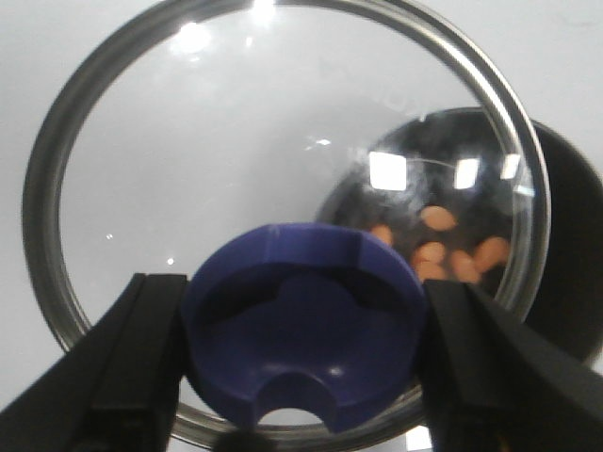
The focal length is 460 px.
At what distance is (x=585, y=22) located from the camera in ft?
1.179

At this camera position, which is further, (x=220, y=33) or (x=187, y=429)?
(x=220, y=33)

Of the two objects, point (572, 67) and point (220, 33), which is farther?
point (572, 67)

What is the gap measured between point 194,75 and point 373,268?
0.875ft

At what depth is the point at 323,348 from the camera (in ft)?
0.325

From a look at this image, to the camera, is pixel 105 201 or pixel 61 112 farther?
pixel 105 201

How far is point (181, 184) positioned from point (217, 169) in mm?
26

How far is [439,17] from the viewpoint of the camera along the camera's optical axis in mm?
145

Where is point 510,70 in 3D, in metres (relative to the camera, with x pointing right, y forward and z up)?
(0.155, 0.349, 0.101)

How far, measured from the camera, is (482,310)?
0.316 ft

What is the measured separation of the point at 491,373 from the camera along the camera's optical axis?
83 millimetres

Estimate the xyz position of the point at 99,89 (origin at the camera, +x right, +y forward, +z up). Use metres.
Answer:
(-0.063, 0.145, 0.036)

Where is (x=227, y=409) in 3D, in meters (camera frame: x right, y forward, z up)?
(-0.016, 0.099, -0.044)

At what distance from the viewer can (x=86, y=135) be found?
31.1 centimetres

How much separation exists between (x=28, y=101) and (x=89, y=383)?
0.961 ft

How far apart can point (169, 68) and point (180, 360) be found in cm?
26.6

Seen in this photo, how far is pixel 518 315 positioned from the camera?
167mm

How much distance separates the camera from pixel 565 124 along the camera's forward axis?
0.350 m

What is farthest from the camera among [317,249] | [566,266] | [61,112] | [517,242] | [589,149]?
[589,149]

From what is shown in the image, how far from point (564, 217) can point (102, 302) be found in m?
0.290

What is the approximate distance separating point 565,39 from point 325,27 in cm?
18.6

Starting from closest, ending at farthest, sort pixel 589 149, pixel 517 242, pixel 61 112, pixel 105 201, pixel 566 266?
pixel 61 112, pixel 517 242, pixel 566 266, pixel 105 201, pixel 589 149

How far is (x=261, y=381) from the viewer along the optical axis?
0.321 ft
